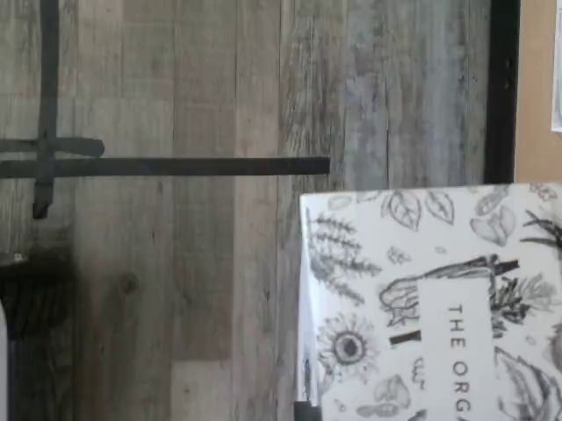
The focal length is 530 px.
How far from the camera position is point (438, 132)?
578 mm

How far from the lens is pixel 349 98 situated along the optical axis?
572mm

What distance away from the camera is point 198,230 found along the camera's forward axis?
56.6cm

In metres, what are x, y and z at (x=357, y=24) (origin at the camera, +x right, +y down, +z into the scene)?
(0.075, -0.211, 0.572)

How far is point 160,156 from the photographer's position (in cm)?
56.3

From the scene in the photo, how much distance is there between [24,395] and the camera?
21.80 inches

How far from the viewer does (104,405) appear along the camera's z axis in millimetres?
561

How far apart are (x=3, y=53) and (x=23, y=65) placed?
0.079ft

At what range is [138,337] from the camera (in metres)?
0.56

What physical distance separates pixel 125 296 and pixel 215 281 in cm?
9.6

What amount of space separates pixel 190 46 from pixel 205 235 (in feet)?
0.66

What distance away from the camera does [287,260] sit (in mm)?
571

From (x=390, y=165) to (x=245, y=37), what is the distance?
20.7 cm

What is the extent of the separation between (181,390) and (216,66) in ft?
1.14

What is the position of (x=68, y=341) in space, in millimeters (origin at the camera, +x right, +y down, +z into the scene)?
(-230, 127, 559)

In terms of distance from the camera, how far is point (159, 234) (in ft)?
1.85

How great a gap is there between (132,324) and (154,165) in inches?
6.72

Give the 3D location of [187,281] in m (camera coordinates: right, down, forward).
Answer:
(-0.108, 0.066, 0.565)
